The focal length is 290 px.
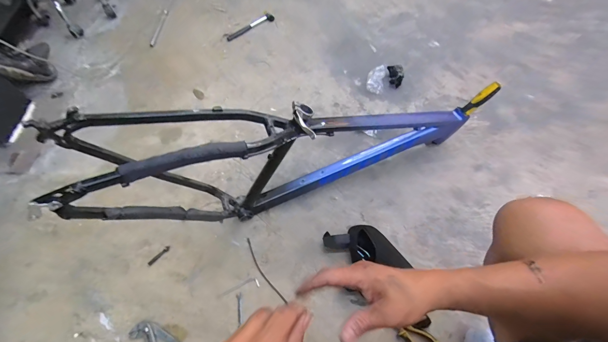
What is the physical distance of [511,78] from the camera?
1102mm

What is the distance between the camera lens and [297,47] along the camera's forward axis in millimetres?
1250

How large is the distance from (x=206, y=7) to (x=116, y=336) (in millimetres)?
1416

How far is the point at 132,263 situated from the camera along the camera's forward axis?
32.66 inches

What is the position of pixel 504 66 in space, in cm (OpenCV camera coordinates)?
(77.8, -40.6, 112.0)

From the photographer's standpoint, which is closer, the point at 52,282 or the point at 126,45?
the point at 52,282

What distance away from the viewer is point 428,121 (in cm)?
83.6

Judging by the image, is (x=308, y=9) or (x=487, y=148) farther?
(x=308, y=9)

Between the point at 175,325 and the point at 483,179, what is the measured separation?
977 mm

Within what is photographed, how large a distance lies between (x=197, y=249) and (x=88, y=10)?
1472 mm

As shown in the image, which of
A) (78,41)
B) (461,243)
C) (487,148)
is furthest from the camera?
(78,41)

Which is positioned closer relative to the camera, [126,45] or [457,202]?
[457,202]

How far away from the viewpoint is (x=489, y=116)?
1002 millimetres

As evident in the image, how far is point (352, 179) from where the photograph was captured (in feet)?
3.013

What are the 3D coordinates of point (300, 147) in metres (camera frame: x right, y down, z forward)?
(-0.011, -0.080, 0.969)

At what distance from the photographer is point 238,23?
1367 millimetres

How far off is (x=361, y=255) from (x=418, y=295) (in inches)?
17.91

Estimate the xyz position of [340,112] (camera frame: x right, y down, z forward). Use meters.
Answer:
(0.137, -0.216, 1.071)

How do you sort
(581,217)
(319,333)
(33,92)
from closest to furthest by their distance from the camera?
(581,217)
(319,333)
(33,92)

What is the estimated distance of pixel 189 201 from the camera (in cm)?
92.3

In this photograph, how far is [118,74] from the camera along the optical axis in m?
1.234

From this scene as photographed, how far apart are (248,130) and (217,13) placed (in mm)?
770

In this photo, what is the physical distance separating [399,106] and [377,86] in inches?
4.51
